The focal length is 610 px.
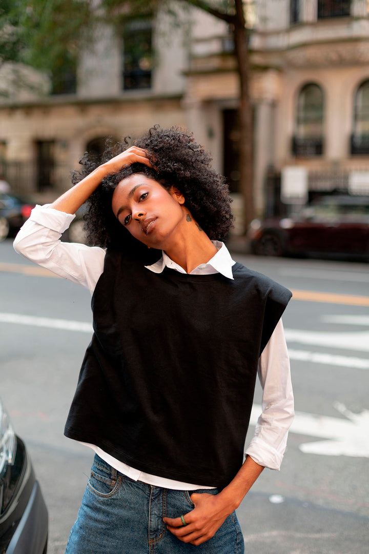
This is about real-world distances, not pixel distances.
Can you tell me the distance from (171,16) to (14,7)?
679cm

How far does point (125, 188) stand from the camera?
1.83 m

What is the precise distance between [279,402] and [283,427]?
0.07 metres

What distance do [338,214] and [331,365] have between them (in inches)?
363

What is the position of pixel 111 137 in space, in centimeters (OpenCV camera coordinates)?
(-27, -52, 226)

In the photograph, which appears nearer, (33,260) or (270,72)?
(33,260)

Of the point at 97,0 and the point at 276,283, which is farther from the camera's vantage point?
the point at 97,0

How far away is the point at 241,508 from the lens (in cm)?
348

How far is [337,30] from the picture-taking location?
20.2m

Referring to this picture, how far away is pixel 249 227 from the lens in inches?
651

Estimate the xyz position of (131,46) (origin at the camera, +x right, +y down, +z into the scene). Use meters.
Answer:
(-1.71, -7.39, 19.62)

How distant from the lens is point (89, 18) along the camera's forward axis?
16.0 meters

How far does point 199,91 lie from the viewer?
21.6 m

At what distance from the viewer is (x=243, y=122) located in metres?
16.0

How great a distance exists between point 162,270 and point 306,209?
1406 centimetres

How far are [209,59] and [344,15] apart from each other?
4713 mm

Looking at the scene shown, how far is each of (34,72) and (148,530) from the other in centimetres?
2675

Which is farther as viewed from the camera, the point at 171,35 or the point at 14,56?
the point at 171,35

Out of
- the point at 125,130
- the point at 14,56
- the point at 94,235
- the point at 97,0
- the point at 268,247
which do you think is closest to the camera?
the point at 94,235

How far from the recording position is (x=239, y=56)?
15.4 meters

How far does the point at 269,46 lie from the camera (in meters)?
21.4

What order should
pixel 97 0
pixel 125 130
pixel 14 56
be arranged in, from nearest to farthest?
1. pixel 14 56
2. pixel 97 0
3. pixel 125 130

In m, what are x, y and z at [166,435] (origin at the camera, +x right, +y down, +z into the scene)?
(-0.05, 0.44, 1.68)
